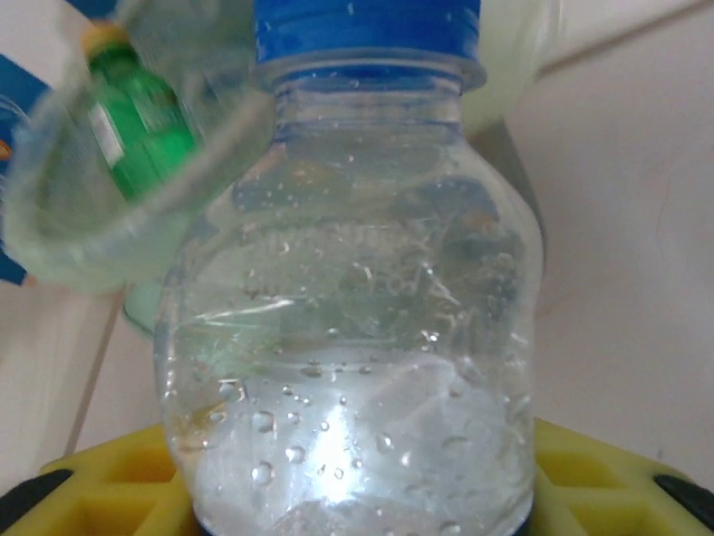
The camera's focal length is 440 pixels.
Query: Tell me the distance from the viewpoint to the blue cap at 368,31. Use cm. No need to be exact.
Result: It's roughly 6cm from the lens.
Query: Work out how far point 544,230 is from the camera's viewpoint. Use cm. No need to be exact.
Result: Approximately 36cm.
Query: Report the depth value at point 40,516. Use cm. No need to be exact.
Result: Roughly 5cm.
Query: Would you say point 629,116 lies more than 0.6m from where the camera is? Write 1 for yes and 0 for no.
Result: 0
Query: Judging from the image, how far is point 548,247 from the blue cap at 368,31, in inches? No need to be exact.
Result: About 13in.
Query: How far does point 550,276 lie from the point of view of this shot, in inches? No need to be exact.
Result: I'd say 14in.
